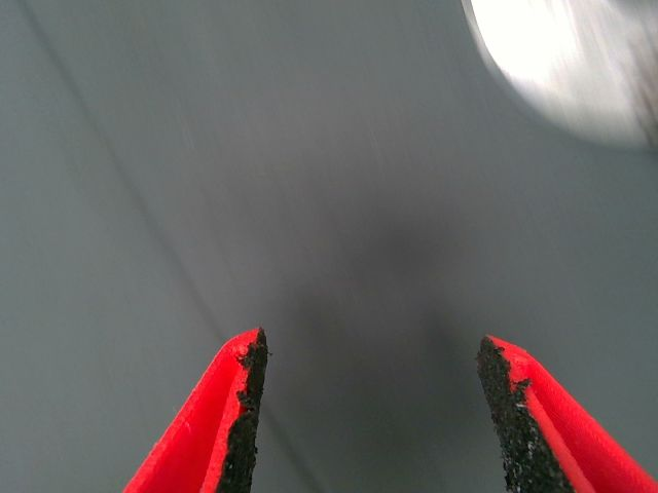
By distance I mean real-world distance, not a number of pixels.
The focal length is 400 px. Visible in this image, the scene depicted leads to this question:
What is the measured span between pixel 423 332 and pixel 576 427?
87 millimetres

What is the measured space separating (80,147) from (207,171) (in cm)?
4.7

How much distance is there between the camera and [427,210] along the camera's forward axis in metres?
0.150

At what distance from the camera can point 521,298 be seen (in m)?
0.154

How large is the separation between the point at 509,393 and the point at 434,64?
116 mm

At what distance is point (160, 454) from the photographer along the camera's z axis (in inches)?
2.41

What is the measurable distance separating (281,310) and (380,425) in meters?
0.060

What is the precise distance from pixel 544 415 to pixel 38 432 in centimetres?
18.0

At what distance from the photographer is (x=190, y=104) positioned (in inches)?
5.72

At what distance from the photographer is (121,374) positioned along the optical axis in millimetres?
154

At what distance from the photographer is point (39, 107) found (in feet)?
0.474

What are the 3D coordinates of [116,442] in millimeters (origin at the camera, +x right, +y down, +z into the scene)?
(-86, 76, 156)

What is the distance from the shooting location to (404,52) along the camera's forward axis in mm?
144

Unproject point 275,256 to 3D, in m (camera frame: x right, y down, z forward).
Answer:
(-0.023, 0.002, 0.151)

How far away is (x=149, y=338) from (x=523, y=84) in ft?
0.547

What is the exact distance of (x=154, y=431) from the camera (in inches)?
6.10

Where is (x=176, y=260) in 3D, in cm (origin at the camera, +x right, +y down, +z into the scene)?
(-6.0, 0.4, 15.0)

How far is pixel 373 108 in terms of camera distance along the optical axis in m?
0.146
